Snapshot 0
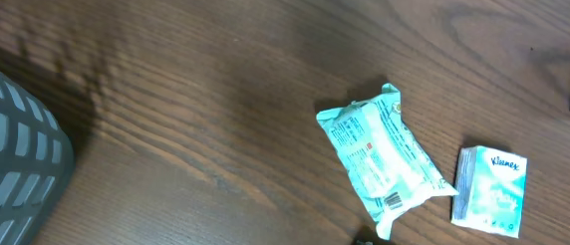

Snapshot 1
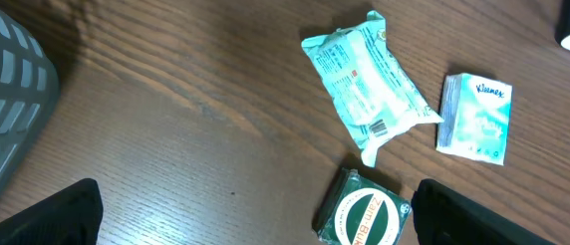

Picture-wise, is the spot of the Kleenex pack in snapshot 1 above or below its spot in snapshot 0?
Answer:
above
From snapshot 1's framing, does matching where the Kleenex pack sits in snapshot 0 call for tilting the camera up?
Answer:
yes
